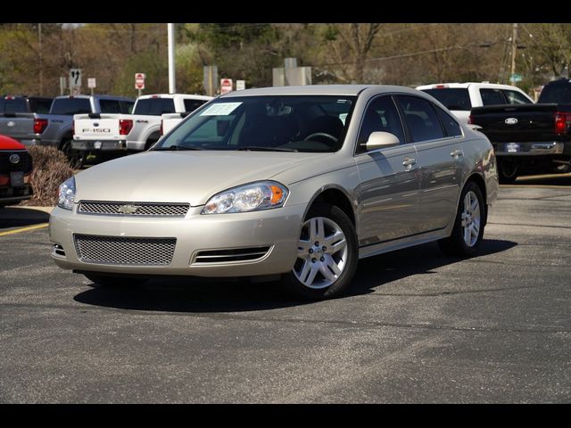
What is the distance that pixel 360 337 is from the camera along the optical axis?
6418 mm

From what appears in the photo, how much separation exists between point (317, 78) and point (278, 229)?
2419 inches

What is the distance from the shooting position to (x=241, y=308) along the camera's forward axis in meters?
7.40

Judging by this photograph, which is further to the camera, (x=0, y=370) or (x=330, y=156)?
(x=330, y=156)

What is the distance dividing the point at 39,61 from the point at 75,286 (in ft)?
195

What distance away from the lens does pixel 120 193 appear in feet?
24.0

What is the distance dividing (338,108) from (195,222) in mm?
2026

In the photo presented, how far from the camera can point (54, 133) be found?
2514 cm

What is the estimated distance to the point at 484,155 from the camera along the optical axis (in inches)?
398

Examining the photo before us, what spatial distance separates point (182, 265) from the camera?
7066 mm

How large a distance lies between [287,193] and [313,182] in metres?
0.30

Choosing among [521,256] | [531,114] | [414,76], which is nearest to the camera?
[521,256]

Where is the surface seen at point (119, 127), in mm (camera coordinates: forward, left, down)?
(23891, 3737, -1953)

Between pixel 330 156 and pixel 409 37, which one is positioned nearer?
pixel 330 156

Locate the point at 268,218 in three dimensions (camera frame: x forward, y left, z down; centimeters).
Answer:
(716, 12, 3)

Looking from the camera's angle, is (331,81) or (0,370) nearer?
(0,370)

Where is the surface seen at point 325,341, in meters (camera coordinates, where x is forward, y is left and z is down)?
(6.31, -0.24, 0.75)

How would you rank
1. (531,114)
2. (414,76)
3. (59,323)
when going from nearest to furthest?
(59,323) → (531,114) → (414,76)

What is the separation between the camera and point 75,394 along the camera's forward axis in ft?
16.9

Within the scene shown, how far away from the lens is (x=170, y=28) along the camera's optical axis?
36031 mm

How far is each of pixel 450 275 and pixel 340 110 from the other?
5.44ft

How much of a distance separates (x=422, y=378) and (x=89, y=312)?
2753 millimetres

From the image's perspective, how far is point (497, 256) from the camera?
9.91 meters
